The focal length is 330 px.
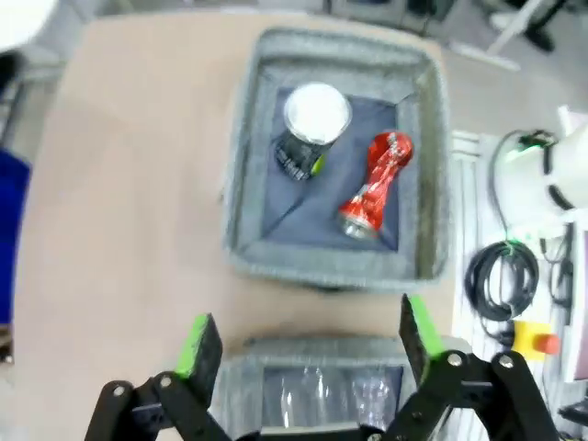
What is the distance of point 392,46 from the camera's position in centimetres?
34.6

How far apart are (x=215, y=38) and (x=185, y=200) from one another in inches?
9.73

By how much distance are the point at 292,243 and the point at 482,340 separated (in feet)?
1.357

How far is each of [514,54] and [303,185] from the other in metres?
1.923

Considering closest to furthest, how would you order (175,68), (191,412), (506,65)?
1. (191,412)
2. (175,68)
3. (506,65)

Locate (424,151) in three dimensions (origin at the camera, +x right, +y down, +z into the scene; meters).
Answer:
(0.162, -0.092, 0.384)

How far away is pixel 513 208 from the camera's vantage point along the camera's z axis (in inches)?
19.65

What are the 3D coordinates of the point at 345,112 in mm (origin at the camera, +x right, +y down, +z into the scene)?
(43, -94, 266)

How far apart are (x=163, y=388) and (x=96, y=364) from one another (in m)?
0.339

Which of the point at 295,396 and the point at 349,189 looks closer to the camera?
the point at 295,396

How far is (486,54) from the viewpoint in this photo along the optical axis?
1409 millimetres

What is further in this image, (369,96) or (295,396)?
(369,96)

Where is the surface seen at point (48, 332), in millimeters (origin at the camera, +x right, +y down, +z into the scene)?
(-324, 141, 339)

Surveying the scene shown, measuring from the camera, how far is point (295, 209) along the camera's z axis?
14.89 inches

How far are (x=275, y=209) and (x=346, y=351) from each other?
176 mm

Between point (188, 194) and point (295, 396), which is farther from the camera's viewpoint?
point (188, 194)

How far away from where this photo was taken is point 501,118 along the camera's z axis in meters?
1.369

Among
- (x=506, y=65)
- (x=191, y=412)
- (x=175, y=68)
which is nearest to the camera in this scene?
(x=191, y=412)

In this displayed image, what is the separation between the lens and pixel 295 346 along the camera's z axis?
0.289m

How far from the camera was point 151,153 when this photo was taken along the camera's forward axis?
0.387 metres

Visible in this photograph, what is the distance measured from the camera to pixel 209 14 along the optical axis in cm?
43.1

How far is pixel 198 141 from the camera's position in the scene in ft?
1.291

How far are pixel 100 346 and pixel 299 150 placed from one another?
328 millimetres
